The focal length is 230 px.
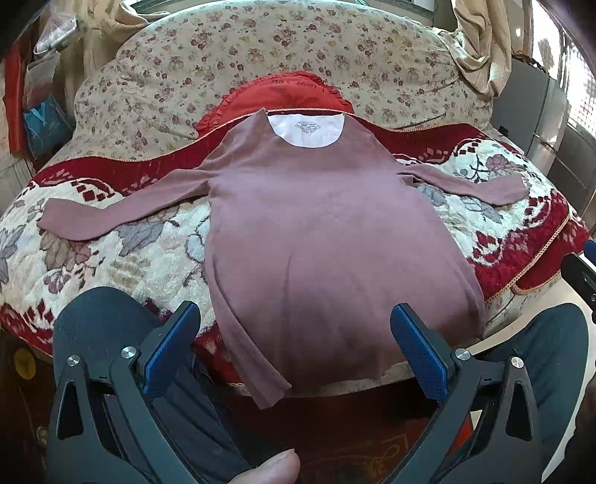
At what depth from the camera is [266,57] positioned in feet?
1.639

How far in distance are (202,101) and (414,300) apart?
0.685 meters

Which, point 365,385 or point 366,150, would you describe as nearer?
point 365,385

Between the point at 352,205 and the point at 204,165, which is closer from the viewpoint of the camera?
the point at 352,205

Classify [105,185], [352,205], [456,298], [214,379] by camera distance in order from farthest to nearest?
1. [105,185]
2. [352,205]
3. [456,298]
4. [214,379]

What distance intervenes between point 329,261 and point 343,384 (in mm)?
164

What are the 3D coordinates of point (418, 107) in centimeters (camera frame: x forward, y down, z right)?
(57.8, -44.8, 40.5)

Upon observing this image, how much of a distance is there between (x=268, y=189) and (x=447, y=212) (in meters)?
0.322

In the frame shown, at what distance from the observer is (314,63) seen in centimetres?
52.5

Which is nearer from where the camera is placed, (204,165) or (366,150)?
(204,165)

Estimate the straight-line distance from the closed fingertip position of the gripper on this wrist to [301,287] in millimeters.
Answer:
122

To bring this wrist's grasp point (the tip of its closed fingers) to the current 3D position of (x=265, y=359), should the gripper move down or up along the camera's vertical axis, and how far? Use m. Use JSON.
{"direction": "down", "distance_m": 0.085}

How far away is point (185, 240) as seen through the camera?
292 mm

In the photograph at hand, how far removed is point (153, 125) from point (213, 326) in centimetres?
61.8

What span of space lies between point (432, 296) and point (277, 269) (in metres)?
0.199

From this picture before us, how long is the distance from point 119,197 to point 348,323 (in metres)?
0.515

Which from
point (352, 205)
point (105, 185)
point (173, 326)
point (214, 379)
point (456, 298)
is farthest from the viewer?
point (105, 185)

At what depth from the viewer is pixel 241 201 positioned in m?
0.331

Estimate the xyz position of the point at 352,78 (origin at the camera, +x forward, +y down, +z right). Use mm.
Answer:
(560, -510, 175)

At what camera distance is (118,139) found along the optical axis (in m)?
0.502

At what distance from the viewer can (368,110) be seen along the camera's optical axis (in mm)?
569

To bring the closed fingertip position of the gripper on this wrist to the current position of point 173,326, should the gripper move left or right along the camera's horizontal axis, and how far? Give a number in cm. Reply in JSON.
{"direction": "left", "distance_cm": 5.3}

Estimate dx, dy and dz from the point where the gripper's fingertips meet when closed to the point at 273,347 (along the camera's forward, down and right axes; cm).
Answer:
(9.2, 7.3, -2.2)

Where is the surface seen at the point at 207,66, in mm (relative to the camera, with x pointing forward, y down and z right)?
(489, -522, -259)

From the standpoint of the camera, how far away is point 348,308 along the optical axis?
0.243 m

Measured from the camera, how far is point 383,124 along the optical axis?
575mm

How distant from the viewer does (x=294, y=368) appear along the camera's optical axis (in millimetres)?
224
